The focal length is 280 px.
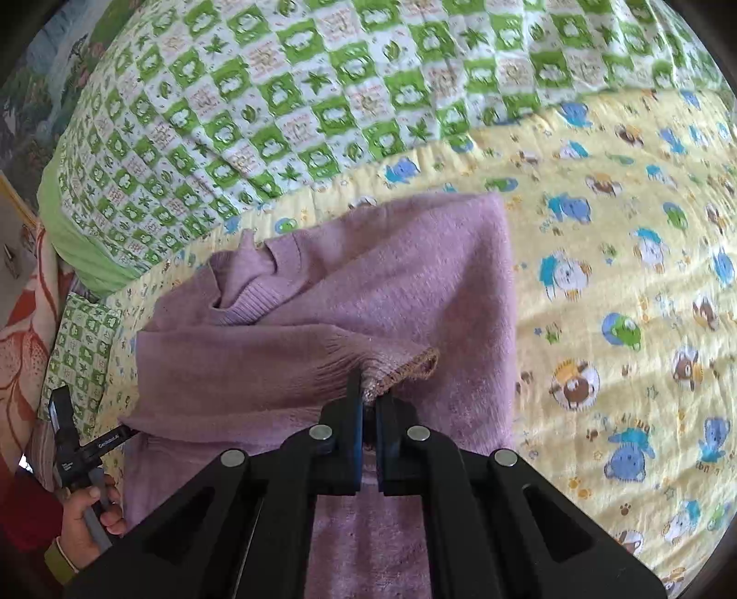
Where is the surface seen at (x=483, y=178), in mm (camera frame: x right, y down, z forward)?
(104, -111, 216)

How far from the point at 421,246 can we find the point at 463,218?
0.113ft

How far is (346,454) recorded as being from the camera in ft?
0.24

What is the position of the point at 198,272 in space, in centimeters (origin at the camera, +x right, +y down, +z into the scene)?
(-20.7, -3.9, 30.6)

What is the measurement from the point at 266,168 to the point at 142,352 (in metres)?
0.29

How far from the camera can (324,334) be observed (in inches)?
6.85

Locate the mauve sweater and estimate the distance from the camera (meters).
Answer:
[350, 295], 0.190 meters

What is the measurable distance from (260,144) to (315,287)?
0.659ft

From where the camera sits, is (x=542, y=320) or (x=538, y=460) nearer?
(x=538, y=460)

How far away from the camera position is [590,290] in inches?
5.37

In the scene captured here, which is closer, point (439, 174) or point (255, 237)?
point (439, 174)

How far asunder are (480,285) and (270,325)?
157 mm

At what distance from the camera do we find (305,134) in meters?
0.27

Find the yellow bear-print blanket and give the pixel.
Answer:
[622, 240]

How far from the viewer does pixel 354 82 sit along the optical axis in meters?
0.22

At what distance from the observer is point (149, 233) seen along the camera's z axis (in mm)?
383

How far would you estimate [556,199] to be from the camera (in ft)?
0.55

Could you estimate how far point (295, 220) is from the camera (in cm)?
30.1

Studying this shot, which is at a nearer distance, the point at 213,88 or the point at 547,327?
the point at 547,327
